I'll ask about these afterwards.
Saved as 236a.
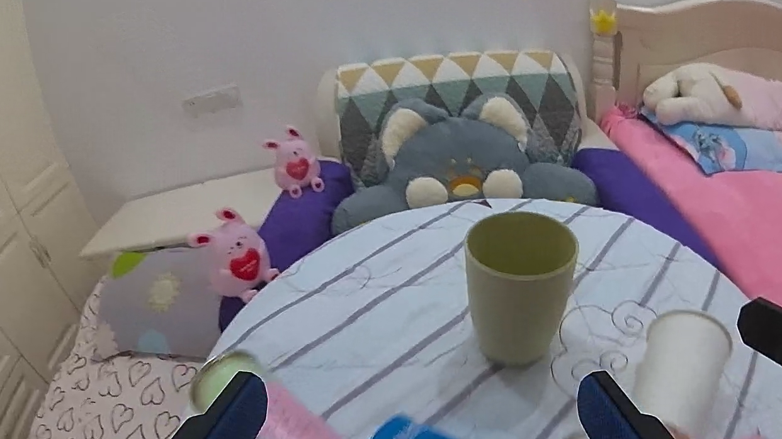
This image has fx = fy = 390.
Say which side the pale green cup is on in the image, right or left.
Right.

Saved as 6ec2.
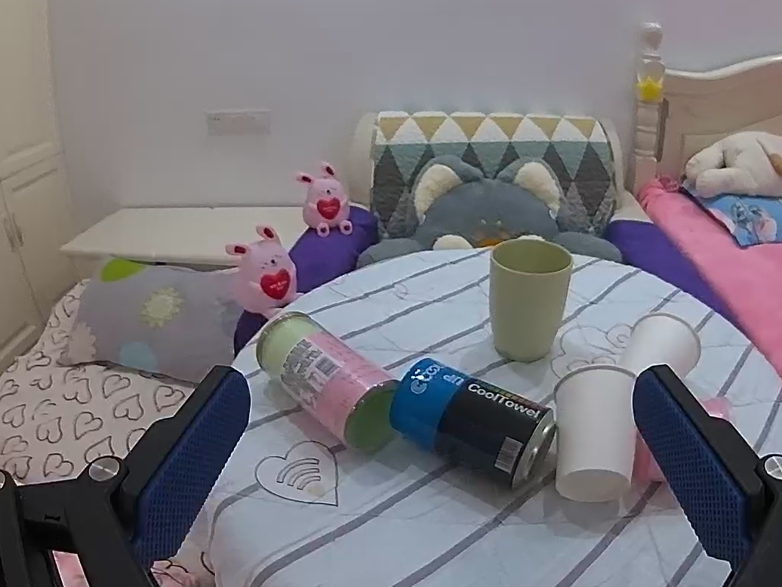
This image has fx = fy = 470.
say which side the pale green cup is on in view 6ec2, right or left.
Right.

